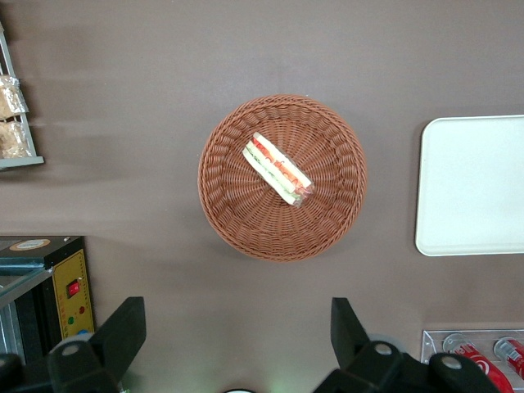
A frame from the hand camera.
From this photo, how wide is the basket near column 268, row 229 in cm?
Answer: 29.0
